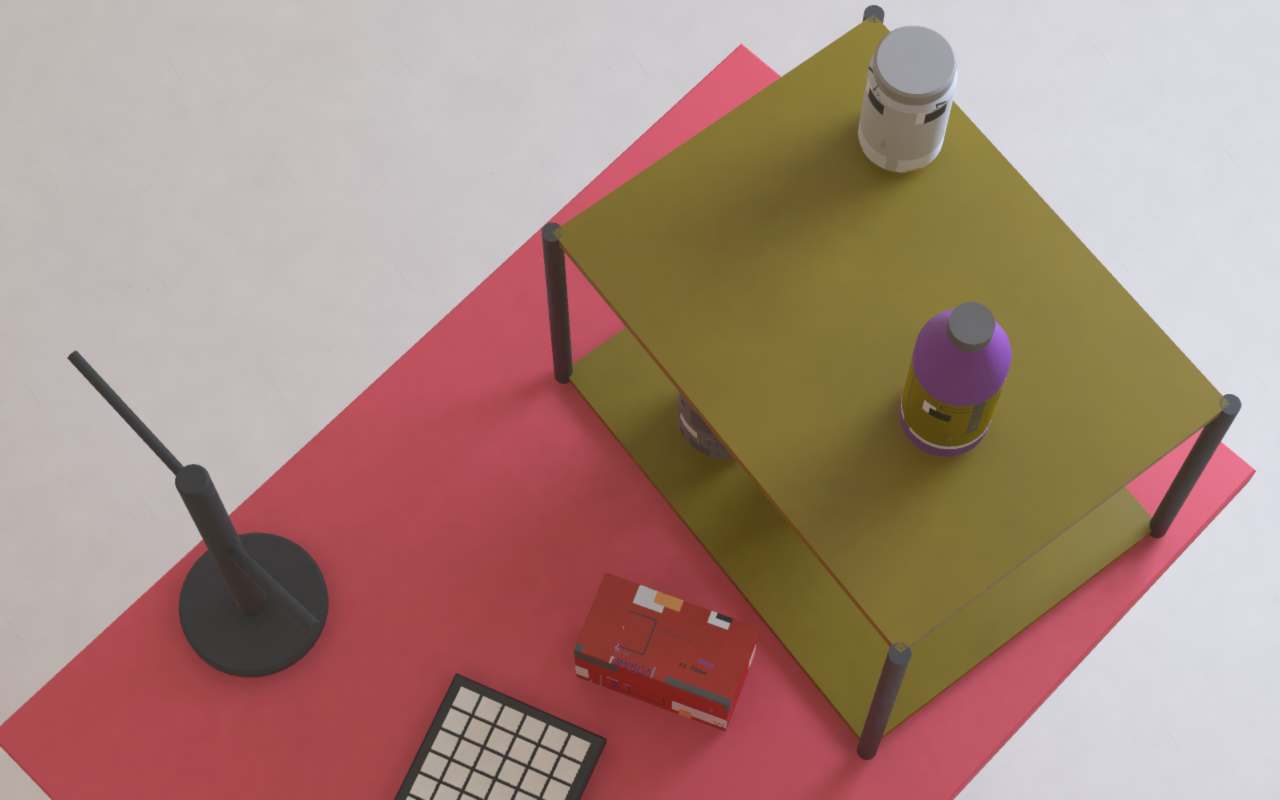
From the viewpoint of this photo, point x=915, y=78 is 1.71 m away.
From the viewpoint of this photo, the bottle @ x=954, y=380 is 1.62 m away.
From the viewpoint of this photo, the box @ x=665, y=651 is 1.88 m away.
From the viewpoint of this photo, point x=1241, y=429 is 3.04 m away.
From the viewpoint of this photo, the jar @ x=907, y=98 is 1.71 m away.
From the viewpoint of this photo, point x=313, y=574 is 1.97 m away.
